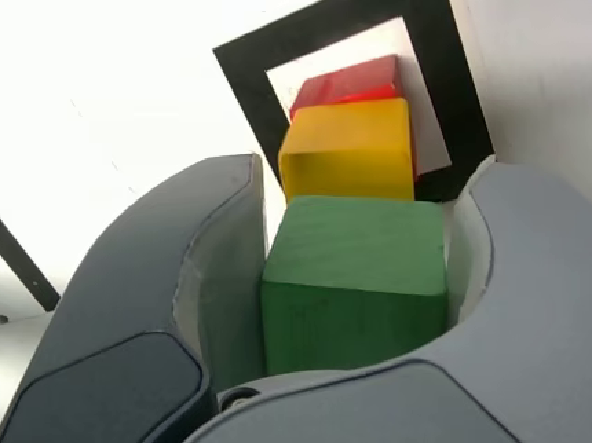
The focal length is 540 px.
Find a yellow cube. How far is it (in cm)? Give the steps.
Position in the image: (350, 150)
Endpoints: (279, 152), (411, 148)
Size in pixels = sqrt((411 - 279)**2 + (152 - 148)**2) = 132 px
Actual size ~ 4.0 cm
Depth = focal length * actual size / size in pixels = 540 * 4.0 / 132 = 16.4 cm
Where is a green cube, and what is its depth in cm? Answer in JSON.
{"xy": [353, 290], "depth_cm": 11.1}
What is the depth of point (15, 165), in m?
0.294
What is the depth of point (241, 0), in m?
0.223
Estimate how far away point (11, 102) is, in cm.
27.3
